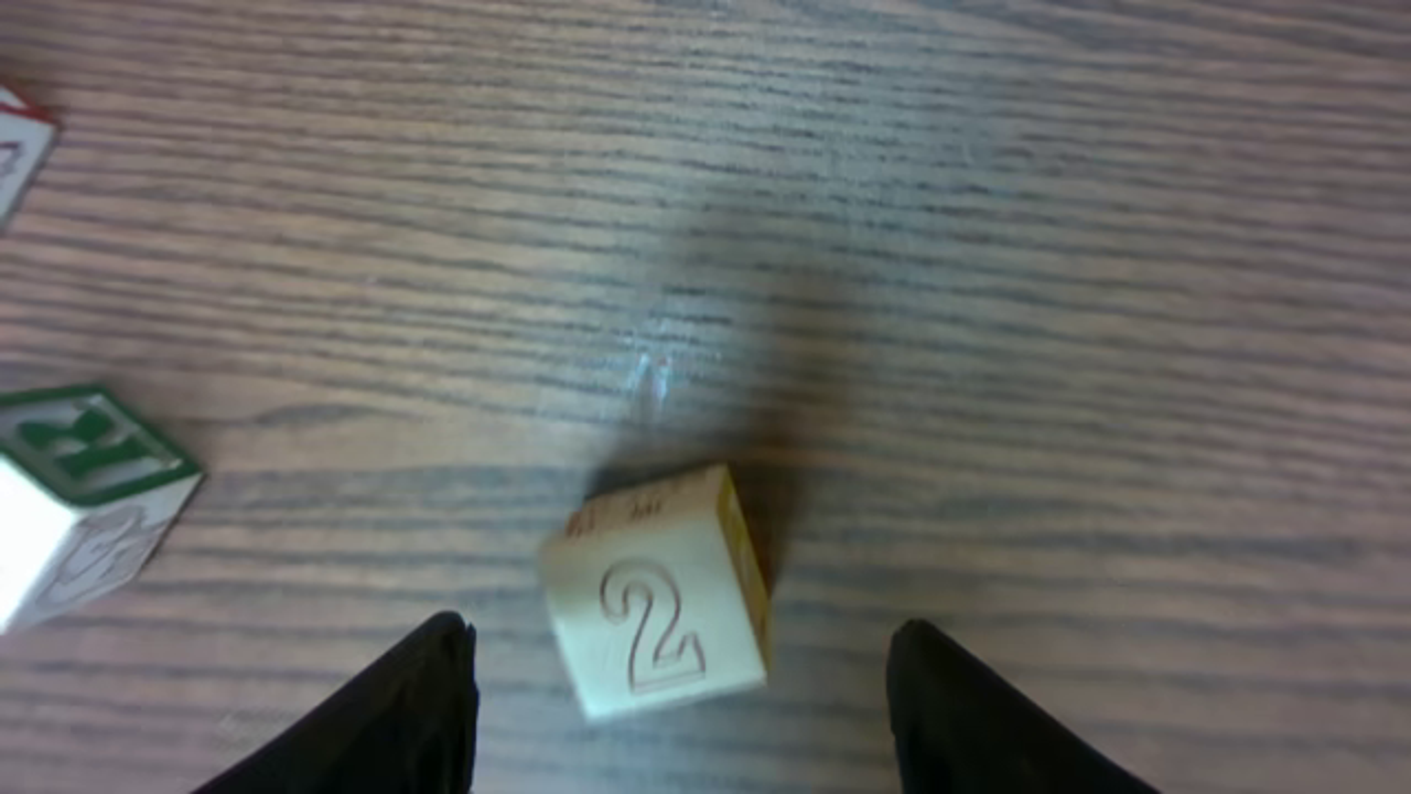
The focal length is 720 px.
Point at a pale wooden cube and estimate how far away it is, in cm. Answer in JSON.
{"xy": [100, 481], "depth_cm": 12.6}
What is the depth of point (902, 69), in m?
0.124
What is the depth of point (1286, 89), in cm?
11.8
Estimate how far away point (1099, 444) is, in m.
0.128
